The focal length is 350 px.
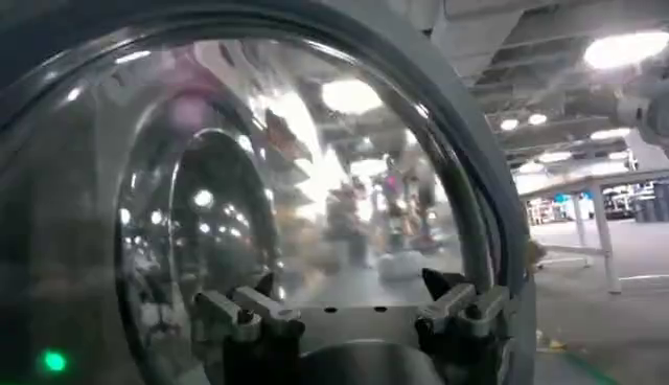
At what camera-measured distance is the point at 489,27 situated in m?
4.79

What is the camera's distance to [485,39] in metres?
5.14

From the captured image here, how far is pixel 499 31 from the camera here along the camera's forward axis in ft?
16.19

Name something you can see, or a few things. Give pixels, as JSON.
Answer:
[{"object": "shiny glass dome", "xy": [260, 157]}]

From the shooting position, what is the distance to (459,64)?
6.05 metres
